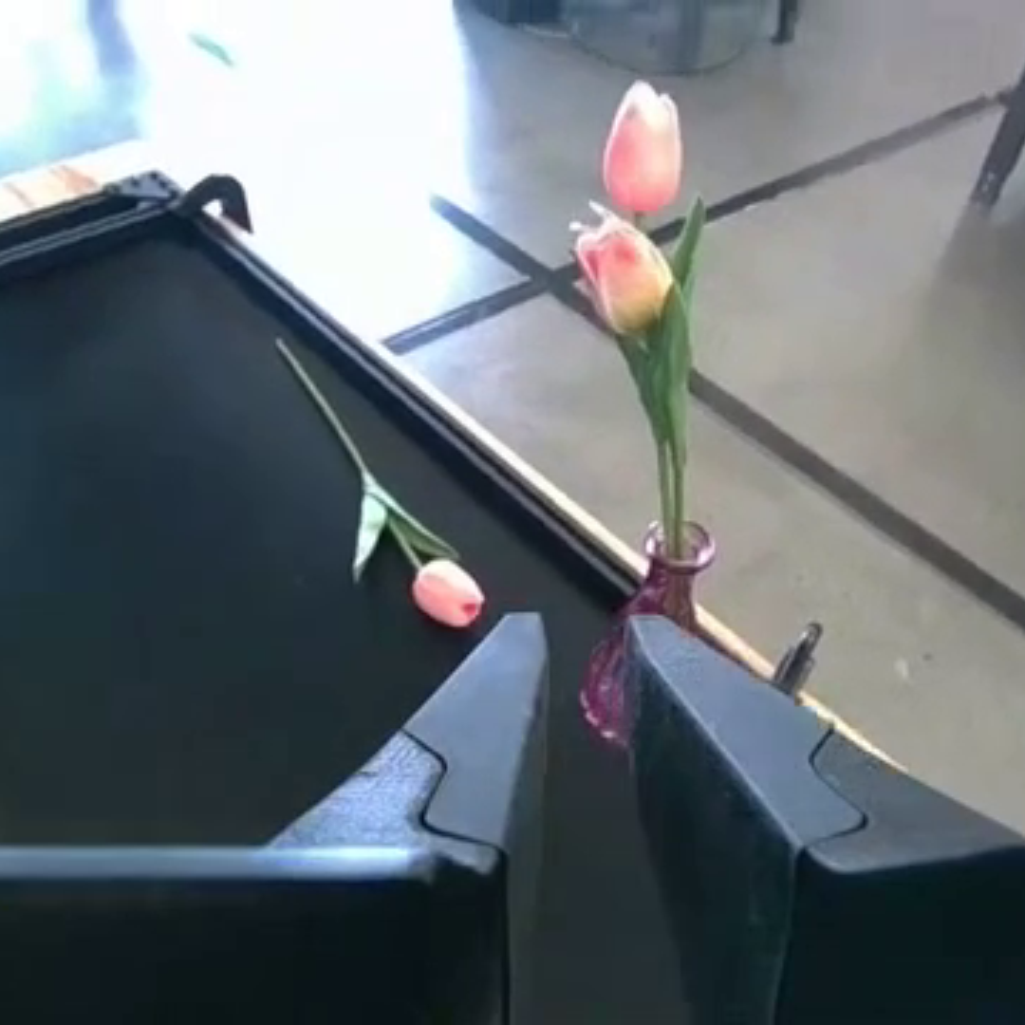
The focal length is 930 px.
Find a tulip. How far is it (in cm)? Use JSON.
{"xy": [644, 132], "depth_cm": 37.5}
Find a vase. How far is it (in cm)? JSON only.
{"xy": [664, 596], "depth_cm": 46.7}
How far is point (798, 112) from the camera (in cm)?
310.5
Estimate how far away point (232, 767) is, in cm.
51.2
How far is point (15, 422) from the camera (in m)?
0.69
